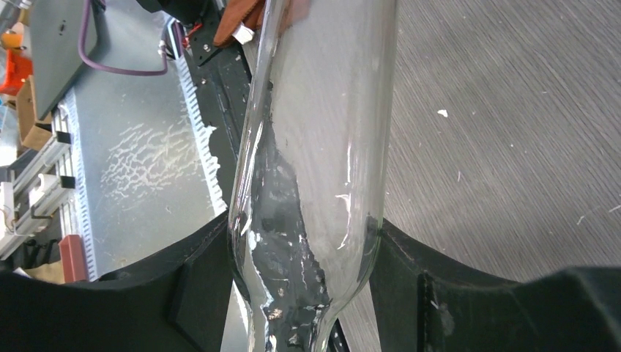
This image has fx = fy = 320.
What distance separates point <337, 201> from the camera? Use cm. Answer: Around 10.4 centimetres
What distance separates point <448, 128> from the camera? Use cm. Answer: Around 30.9 centimetres
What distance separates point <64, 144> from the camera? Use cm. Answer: Around 72.4 centimetres
